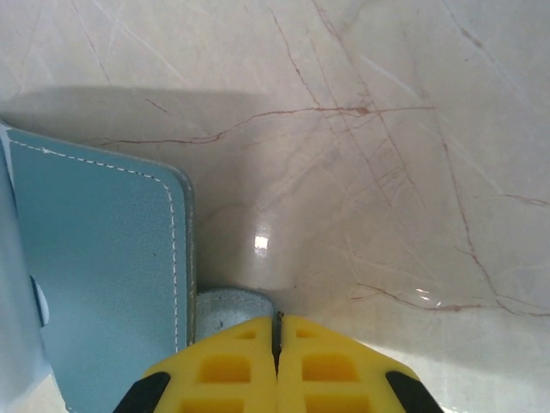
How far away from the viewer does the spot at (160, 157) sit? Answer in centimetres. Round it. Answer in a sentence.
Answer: The camera is 9 cm from the spot at (160, 157).
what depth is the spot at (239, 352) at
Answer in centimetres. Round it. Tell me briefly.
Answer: Approximately 7 cm.
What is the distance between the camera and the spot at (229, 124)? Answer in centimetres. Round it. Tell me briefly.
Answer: 8 cm from the camera.
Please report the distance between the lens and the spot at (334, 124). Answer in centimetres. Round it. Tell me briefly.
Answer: Close to 8 cm.
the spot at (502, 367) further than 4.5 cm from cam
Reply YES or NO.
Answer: YES.
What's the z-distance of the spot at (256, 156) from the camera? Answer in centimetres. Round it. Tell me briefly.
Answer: 8 cm, roughly.
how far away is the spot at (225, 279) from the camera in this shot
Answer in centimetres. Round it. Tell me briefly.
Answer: Estimated at 10 cm.
